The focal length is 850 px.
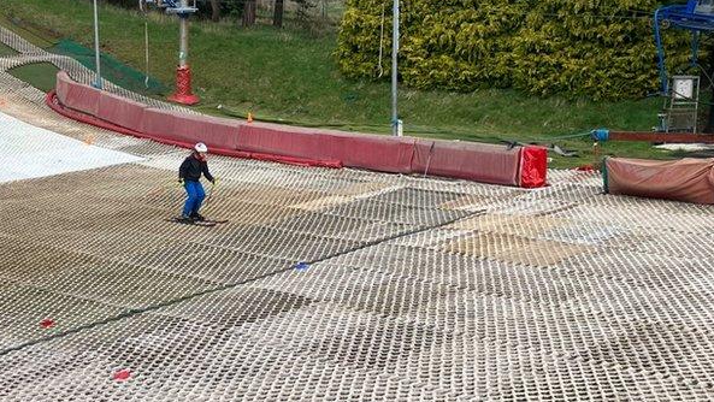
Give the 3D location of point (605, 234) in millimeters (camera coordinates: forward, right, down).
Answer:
(13430, 3755, 501)

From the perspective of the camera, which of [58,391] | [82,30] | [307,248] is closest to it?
[58,391]

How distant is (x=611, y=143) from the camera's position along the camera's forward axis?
22921 mm

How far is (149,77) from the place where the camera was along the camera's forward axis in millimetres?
29958

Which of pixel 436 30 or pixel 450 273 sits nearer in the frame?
pixel 450 273

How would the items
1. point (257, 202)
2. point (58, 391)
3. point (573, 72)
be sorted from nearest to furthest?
point (58, 391)
point (257, 202)
point (573, 72)

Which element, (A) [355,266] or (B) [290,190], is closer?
(A) [355,266]

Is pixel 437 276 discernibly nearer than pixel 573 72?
Yes

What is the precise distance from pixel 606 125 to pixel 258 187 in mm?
12740

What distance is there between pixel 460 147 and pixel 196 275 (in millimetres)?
8430

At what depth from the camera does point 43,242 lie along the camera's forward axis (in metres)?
12.5

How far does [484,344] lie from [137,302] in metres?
4.05

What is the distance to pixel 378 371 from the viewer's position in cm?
791

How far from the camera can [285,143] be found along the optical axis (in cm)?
1980

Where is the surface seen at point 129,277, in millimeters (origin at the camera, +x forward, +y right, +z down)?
(10887, -2966, 1000)

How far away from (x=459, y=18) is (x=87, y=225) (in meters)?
19.6

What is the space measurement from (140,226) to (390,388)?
7.28m

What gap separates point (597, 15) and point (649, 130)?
4.63 meters

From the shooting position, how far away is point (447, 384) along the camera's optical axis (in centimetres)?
757

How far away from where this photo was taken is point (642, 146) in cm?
2227

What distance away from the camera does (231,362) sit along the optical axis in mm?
8105

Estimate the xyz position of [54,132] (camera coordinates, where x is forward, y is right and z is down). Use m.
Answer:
(21.62, -7.91, -1.78)

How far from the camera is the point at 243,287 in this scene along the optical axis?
10635mm
